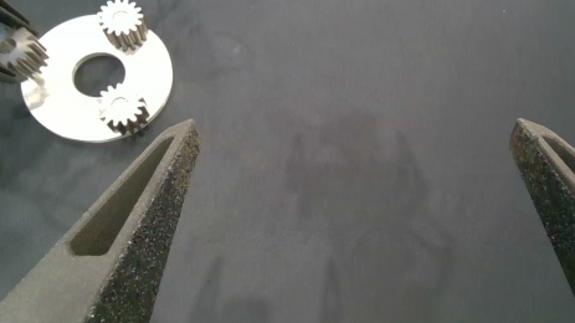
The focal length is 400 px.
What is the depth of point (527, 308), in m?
0.395
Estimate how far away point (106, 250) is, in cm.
8.3
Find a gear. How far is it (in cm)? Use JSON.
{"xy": [122, 21], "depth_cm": 38.6}
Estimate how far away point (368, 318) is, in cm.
36.9
